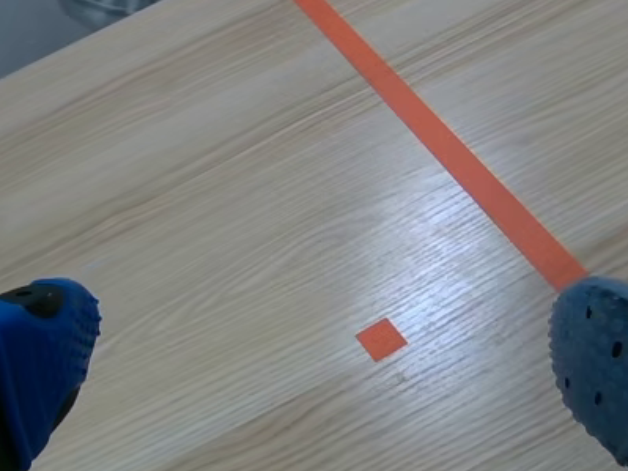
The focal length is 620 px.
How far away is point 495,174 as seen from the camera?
0.381 metres

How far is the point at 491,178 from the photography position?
1.246 feet

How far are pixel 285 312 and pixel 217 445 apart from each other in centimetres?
8.2

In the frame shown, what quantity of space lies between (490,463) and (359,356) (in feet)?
0.271

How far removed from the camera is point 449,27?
46.6 centimetres

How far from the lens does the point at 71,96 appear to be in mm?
502

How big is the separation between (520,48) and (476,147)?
95 mm

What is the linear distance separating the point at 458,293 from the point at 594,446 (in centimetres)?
9.9

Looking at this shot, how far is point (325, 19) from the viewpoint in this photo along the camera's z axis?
499 millimetres

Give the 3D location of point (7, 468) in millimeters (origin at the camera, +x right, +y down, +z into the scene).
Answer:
(-46, 35, 87)

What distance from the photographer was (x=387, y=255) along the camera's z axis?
360 millimetres

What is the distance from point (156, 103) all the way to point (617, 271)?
13.32 inches

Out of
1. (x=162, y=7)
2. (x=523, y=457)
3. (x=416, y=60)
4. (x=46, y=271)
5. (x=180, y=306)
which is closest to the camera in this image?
(x=523, y=457)

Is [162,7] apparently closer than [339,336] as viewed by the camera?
No

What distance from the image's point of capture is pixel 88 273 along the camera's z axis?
1.283 ft

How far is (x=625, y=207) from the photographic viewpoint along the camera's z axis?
352 millimetres

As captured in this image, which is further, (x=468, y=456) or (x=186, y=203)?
(x=186, y=203)

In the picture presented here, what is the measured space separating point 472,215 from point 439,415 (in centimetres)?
12.3

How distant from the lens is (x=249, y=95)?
0.463 metres

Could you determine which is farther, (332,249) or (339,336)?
(332,249)

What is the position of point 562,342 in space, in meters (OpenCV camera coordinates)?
(0.043, 0.019, 0.108)

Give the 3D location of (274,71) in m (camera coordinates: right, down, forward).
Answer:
(-0.030, -0.122, 0.473)

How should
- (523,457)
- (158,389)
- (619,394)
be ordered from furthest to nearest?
1. (158,389)
2. (523,457)
3. (619,394)
